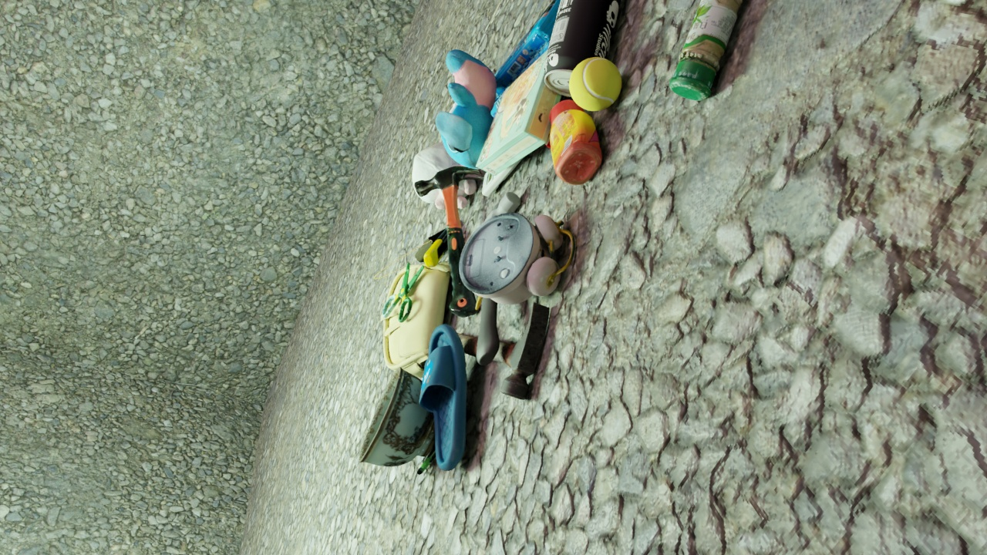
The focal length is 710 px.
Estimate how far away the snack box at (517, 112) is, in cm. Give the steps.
Edge pixels: (546, 52), (503, 169)
Real span parallel to the image plane ≈ 18.9 cm
Apparent span = √((546 - 503)² + (169 - 52)²) = 125 px
Depth = focal length × real span / apparent span = 710 × 18.9 / 125 = 107.4 cm
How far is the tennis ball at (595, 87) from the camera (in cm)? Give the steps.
Edge pixels: (595, 56), (595, 111)
Real span parallel to the image plane ≈ 6.9 cm
Apparent span = 111 - 56 = 55 px
Depth = focal length × real span / apparent span = 710 × 6.9 / 55 = 89.1 cm
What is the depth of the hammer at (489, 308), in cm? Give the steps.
Edge pixels: (509, 191), (484, 366)
Real span parallel to the image plane ≈ 25.5 cm
Apparent span = √((509 - 484)² + (366 - 191)²) = 177 px
Depth = focal length × real span / apparent span = 710 × 25.5 / 177 = 102.3 cm
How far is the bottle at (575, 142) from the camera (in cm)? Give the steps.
Edge pixels: (566, 99), (582, 184)
Real span parallel to the image plane ≈ 11.2 cm
Apparent span = √((582 - 566)² + (184 - 99)²) = 86 px
Depth = focal length × real span / apparent span = 710 × 11.2 / 86 = 92.5 cm
